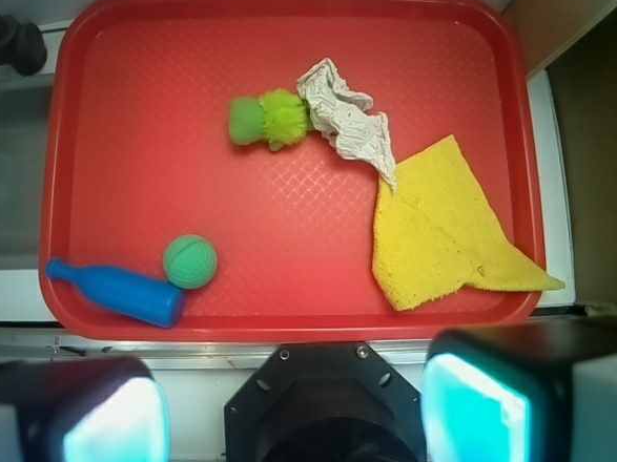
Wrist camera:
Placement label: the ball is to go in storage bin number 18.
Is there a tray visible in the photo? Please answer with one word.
Yes
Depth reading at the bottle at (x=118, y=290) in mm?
The distance between the lens and the bottle at (x=118, y=290) is 243 mm.
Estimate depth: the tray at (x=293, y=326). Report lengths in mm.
The tray at (x=293, y=326) lies at roughly 270 mm from the camera.
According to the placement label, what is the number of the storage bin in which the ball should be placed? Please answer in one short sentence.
The ball should be placed in storage bin number 18.
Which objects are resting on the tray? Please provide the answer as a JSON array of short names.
["blue bottle", "green ball", "green fuzzy toy", "crumpled white paper or cloth", "yellow cloth"]
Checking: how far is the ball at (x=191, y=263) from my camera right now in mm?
From the viewpoint of this photo, the ball at (x=191, y=263) is 246 mm away.
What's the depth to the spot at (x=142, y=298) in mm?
From the viewpoint of this photo, the spot at (x=142, y=298) is 243 mm away.
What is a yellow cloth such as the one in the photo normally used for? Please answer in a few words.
Wiping and cleaning surfaces
